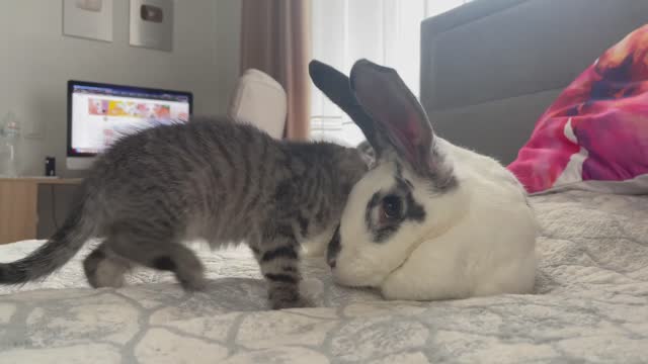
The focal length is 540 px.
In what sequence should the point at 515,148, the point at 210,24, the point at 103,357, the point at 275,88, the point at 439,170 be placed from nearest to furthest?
the point at 103,357, the point at 439,170, the point at 515,148, the point at 275,88, the point at 210,24

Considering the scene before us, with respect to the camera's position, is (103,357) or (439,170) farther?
(439,170)

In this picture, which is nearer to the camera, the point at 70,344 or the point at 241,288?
the point at 70,344

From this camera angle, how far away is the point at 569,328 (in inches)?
24.6

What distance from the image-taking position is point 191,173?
1.03m

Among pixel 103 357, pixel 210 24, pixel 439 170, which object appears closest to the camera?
pixel 103 357

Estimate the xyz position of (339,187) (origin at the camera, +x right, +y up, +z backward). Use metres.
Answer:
(0.03, -0.01, -1.14)

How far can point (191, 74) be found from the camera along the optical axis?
171 inches

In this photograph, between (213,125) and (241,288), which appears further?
(213,125)

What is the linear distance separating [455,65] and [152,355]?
1.98 meters

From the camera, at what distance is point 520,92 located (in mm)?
1961

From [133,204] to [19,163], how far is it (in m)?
3.27

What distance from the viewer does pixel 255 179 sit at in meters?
1.10

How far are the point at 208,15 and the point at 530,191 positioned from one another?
143 inches

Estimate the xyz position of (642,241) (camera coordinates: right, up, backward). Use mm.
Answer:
(612, -114, -1028)

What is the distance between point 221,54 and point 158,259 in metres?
3.82

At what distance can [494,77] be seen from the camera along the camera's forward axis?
2070mm

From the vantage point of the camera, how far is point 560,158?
1.37m

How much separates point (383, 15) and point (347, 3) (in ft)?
1.17

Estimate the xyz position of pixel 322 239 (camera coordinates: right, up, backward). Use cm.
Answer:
(0, -12, -116)

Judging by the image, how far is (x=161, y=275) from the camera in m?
1.09

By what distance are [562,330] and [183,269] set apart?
1.85 feet

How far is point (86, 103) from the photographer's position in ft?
11.6
